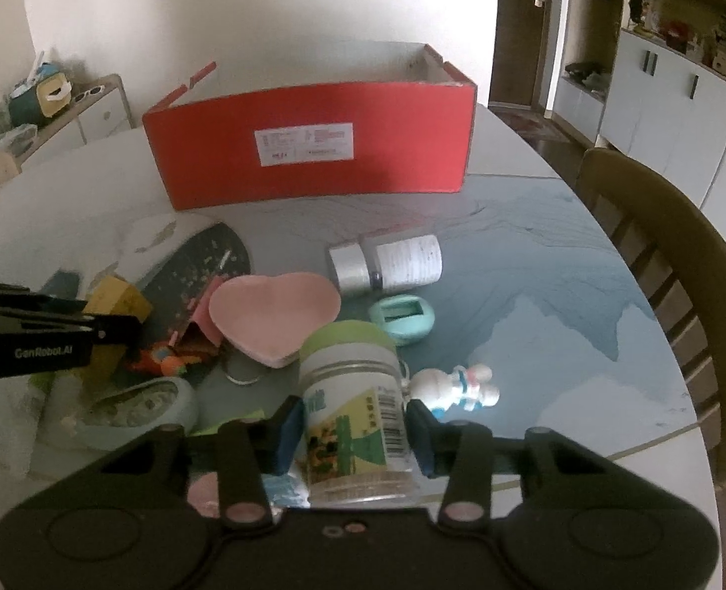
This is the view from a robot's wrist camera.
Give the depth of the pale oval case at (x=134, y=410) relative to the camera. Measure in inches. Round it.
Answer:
The camera is separated from the pale oval case at (x=134, y=410) by 6 in.
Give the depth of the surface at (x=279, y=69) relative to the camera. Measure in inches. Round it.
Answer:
The camera is separated from the surface at (x=279, y=69) by 15 in.
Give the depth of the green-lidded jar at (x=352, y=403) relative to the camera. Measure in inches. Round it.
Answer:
The camera is separated from the green-lidded jar at (x=352, y=403) by 5 in.
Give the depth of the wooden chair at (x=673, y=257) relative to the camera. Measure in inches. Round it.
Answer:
The camera is separated from the wooden chair at (x=673, y=257) by 12 in.
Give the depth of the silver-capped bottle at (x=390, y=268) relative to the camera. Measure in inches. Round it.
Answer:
The camera is separated from the silver-capped bottle at (x=390, y=268) by 8 in.
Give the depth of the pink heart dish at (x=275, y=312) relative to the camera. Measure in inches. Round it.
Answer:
The camera is separated from the pink heart dish at (x=275, y=312) by 8 in.
